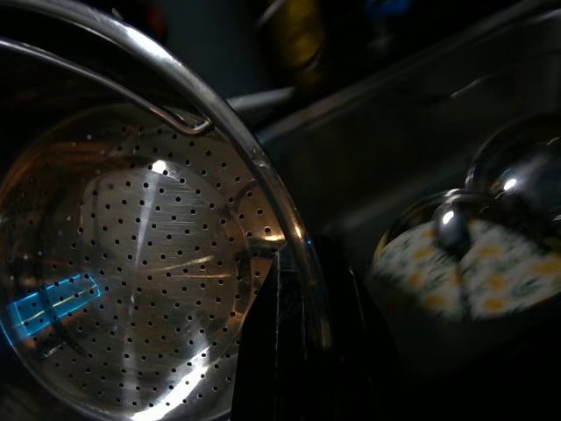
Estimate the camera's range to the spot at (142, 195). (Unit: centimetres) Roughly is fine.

14

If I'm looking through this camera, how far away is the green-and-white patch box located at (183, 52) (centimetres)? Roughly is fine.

Green-and-white patch box not found

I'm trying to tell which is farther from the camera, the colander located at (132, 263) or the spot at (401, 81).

spot at (401, 81)

